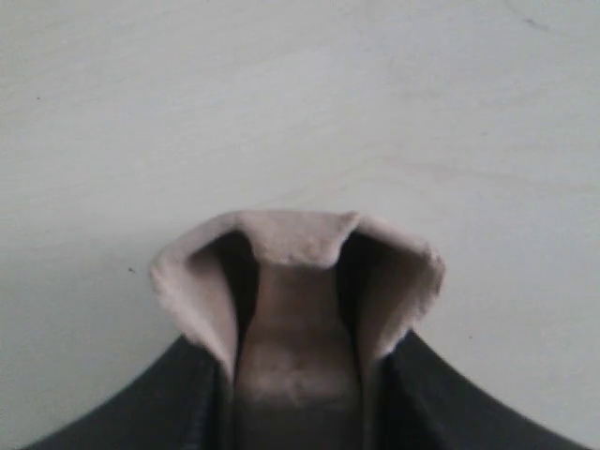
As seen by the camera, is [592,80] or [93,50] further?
[93,50]

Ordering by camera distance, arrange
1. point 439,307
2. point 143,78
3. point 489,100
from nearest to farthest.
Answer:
point 439,307
point 489,100
point 143,78

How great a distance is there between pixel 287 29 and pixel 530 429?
11.7 cm

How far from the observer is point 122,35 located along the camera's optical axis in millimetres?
152

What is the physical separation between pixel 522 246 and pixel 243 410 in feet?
0.286

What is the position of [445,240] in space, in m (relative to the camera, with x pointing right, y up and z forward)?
(0.043, -0.010, 0.134)

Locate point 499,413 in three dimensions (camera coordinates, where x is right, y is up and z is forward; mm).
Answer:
(34, -36, 80)

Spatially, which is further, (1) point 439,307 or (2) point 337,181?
(2) point 337,181

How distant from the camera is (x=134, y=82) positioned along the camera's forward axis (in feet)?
0.500

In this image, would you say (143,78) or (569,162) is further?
(143,78)

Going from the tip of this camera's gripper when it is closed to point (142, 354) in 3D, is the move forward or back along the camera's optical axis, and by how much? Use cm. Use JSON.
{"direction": "back", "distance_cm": 2.5}

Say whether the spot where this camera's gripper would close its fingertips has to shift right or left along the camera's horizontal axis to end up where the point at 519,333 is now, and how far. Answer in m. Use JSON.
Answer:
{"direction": "right", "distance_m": 0.063}

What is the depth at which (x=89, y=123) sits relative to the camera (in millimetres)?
158

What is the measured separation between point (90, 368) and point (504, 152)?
0.113m

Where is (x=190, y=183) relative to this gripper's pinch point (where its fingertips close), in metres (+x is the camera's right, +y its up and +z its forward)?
(-0.035, 0.039, 0.031)

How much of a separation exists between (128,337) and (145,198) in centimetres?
7.1

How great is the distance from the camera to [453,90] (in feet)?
0.427

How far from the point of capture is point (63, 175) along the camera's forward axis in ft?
0.530

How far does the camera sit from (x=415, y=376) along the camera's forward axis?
8.3 centimetres

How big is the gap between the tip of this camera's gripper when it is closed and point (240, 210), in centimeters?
4.5

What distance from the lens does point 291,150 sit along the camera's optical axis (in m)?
0.142

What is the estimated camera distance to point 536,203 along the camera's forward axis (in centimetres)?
12.8

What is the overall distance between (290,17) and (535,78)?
7.1 centimetres

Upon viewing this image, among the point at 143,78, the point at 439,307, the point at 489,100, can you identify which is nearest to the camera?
the point at 439,307

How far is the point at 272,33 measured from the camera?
0.461 ft

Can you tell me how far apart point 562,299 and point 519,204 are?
0.029m

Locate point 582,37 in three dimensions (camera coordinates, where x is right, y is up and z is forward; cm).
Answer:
(7.4, 4.4, 12.1)
